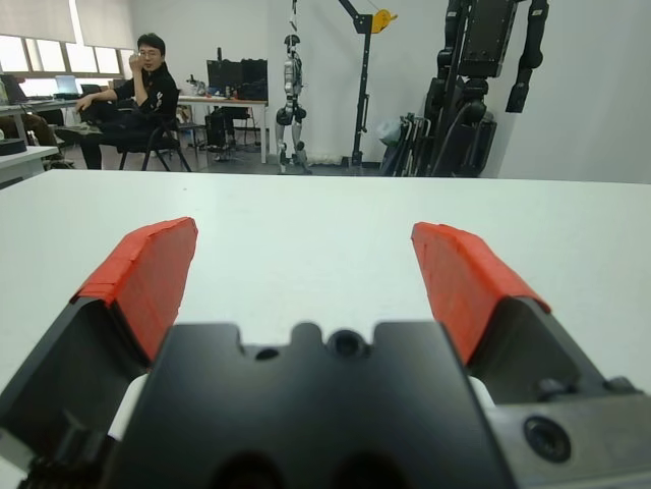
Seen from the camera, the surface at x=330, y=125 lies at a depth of 11.8 feet.
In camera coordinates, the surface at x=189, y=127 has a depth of 12.2 feet.
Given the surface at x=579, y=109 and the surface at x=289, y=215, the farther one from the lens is the surface at x=579, y=109.
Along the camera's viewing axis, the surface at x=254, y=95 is 12.1 feet out.
